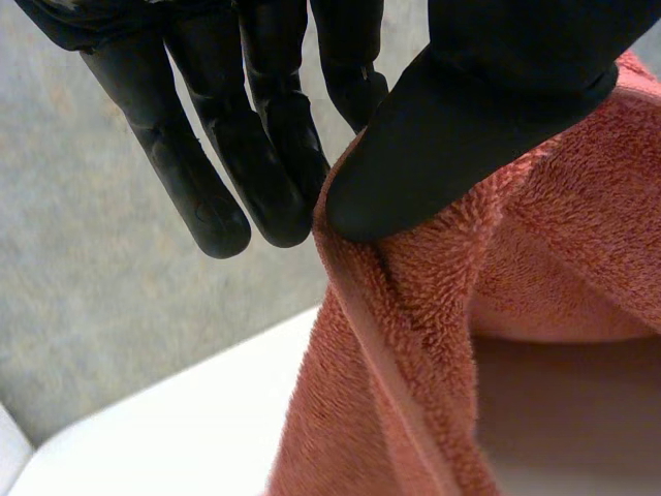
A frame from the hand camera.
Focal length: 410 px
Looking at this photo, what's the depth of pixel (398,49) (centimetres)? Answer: About 68.9 centimeters from the camera.
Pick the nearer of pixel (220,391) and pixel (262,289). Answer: pixel (220,391)
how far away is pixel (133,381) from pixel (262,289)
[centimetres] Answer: My estimate is 25.2 centimeters.
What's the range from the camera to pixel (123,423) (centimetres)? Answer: That's 57.1 centimeters.
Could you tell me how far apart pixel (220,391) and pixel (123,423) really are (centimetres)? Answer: About 15.1 centimeters apart.
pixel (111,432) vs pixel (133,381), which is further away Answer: Pixel (133,381) is more distant.
